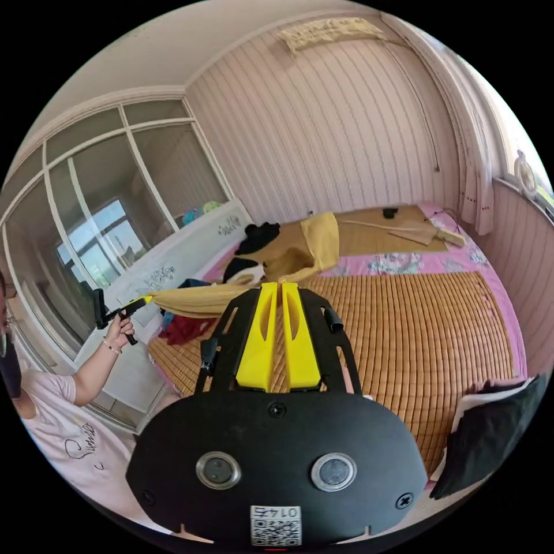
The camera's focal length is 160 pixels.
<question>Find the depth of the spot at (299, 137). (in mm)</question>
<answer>approximately 1017 millimetres</answer>
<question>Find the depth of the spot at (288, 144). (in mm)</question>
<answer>approximately 1090 millimetres</answer>
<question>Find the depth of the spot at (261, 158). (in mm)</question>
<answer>approximately 1268 millimetres</answer>
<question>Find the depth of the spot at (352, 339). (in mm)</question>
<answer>approximately 433 millimetres</answer>
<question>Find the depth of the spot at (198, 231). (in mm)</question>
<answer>approximately 1343 millimetres</answer>
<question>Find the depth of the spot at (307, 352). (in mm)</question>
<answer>approximately 68 millimetres</answer>
